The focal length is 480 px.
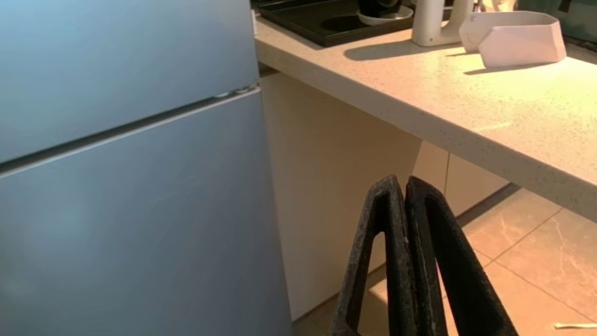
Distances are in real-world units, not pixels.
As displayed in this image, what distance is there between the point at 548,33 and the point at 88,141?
0.676 meters

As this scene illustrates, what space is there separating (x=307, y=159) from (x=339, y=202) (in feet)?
0.597

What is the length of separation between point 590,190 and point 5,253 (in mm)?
735

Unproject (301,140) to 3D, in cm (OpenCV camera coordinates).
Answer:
(0.9, -5.8, 106.6)

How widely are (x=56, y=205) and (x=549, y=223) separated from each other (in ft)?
5.045

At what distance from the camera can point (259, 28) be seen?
0.945m

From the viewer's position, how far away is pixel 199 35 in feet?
2.438

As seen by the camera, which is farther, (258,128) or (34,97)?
(258,128)

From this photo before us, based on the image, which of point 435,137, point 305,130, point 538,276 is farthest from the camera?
point 538,276

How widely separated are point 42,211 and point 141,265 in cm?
18.4

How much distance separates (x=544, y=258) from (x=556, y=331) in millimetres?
299

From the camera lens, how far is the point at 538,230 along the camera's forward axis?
1.615 meters

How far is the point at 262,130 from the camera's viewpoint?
0.874m

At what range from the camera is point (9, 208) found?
686mm

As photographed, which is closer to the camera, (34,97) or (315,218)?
(34,97)

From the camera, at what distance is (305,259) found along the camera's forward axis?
4.064 ft

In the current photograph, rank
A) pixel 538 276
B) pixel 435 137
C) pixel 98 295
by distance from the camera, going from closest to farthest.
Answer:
pixel 435 137 < pixel 98 295 < pixel 538 276

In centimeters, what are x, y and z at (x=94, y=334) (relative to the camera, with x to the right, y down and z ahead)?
(-33.5, 27.6, 83.5)

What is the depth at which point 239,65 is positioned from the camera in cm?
80.1

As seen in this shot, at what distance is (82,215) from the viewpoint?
746 millimetres

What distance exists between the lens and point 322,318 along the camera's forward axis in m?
1.370

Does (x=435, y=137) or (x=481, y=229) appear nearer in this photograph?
(x=435, y=137)

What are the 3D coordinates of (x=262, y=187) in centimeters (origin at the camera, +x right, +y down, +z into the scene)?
(-6.6, 3.8, 92.5)
